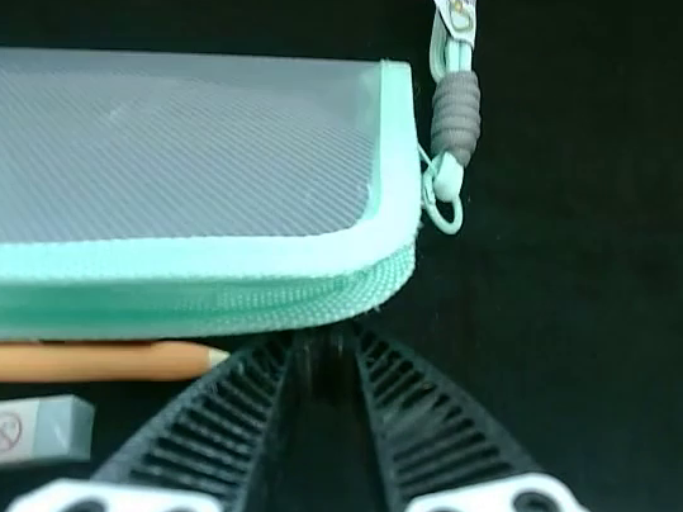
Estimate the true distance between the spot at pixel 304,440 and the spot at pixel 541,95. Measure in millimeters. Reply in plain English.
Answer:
Estimated: 156 millimeters.
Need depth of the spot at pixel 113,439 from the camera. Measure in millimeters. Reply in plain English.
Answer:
About 171 millimeters from the camera.
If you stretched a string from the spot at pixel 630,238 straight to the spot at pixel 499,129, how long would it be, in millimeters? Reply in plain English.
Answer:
roughly 61 millimeters
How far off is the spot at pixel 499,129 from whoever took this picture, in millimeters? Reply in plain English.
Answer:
Somewhere near 217 millimeters.
